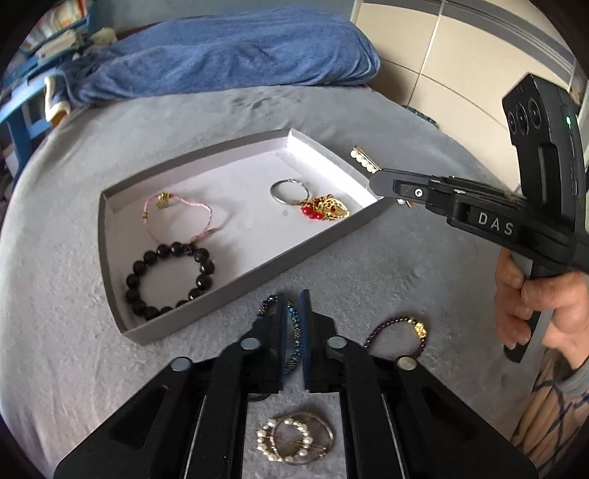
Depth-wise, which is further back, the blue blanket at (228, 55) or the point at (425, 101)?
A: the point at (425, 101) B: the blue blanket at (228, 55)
A: the point at (425, 101)
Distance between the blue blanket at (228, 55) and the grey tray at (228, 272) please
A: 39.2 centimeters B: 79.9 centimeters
B: 79.9 centimeters
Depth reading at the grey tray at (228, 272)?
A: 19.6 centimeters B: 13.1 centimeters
A: 19.6 centimeters
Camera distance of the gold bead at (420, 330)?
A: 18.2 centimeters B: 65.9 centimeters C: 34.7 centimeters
A: 18.2 centimeters
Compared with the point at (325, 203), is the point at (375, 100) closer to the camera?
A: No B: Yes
A: No
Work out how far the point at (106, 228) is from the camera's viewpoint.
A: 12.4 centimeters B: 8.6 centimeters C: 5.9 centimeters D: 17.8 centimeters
D: 17.8 centimeters
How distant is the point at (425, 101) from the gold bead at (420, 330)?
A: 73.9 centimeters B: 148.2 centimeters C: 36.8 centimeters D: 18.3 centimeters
B: 148.2 centimeters
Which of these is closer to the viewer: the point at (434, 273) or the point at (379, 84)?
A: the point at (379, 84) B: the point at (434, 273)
B: the point at (434, 273)
